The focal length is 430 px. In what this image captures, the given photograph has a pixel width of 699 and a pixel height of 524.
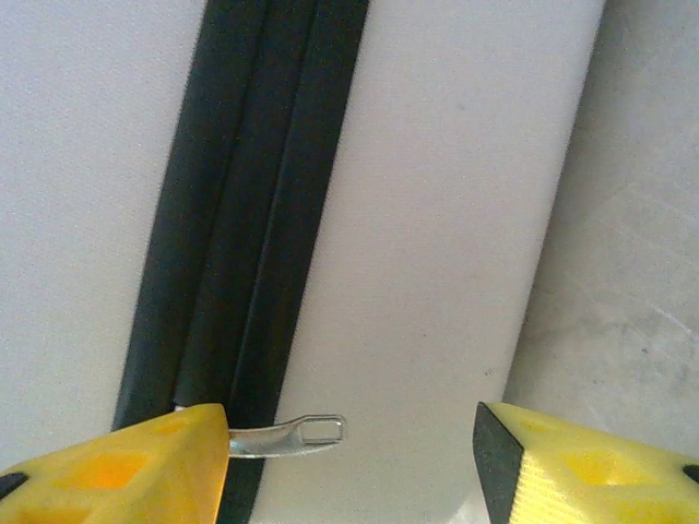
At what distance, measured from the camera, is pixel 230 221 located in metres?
0.100

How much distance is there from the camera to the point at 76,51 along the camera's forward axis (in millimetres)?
92

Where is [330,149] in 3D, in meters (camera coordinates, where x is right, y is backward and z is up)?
(-0.003, -0.103, 0.028)

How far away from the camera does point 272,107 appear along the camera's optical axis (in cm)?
10.0

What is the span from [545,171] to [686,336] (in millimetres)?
56

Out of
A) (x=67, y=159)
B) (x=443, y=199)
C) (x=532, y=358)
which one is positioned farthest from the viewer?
(x=532, y=358)

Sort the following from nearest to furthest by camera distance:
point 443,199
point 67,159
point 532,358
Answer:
point 67,159, point 443,199, point 532,358

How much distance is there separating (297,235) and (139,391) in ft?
0.169

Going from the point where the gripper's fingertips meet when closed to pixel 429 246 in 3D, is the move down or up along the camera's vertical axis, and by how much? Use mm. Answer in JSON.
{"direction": "up", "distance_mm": 40}

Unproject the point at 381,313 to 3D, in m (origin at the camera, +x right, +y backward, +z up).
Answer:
(0.010, -0.116, -0.014)

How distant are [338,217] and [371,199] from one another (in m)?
0.010

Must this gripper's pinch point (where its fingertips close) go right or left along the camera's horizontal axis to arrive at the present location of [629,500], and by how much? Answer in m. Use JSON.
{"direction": "right", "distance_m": 0.037}

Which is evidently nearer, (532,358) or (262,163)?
(262,163)

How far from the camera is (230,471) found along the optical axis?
0.105 m

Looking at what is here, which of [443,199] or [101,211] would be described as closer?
[101,211]

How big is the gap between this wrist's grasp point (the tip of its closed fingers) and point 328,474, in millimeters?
35

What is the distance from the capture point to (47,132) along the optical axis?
93 millimetres

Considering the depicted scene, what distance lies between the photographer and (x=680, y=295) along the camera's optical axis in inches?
4.30

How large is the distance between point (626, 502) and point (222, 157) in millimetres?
95

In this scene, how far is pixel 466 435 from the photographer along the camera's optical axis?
130 millimetres

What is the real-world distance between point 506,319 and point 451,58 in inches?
2.98

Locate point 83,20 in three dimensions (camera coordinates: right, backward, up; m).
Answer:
(-0.057, -0.092, 0.053)

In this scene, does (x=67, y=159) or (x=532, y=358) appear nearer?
(x=67, y=159)

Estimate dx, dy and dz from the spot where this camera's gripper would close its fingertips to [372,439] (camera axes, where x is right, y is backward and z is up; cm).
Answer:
(0.7, -2.8, -1.5)

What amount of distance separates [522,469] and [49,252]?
0.344 feet

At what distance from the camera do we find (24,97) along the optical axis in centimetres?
9.1

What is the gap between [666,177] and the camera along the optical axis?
12.2 cm
